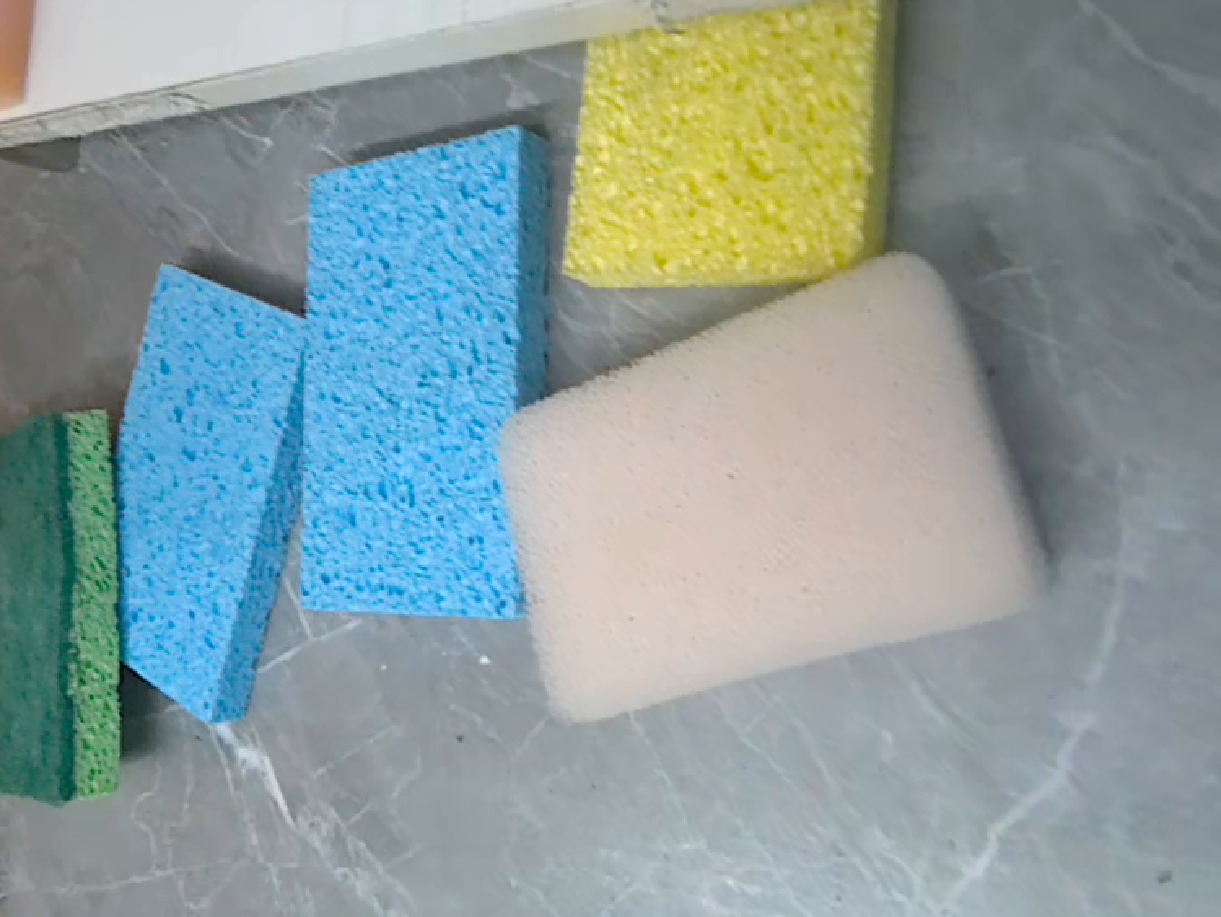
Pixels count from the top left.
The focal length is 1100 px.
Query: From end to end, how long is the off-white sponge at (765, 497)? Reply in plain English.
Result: Around 110 mm, longest side.
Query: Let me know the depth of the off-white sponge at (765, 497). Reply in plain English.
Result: Estimated at 233 mm.
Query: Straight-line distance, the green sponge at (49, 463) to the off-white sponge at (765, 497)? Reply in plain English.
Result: Straight line: 242 mm.
